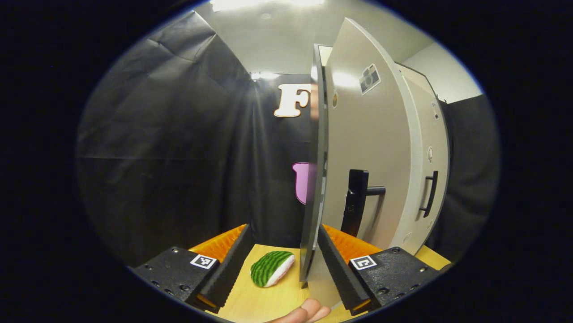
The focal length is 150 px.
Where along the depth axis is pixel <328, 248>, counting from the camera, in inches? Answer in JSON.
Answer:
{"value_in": 4}
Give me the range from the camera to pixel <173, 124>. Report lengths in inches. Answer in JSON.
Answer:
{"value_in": 12}
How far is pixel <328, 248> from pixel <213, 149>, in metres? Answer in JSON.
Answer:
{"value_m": 0.56}
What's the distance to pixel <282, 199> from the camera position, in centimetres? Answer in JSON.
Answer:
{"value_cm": 87}
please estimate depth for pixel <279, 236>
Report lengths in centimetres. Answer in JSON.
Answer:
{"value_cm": 89}
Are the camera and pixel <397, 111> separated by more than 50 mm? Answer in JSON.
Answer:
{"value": true}
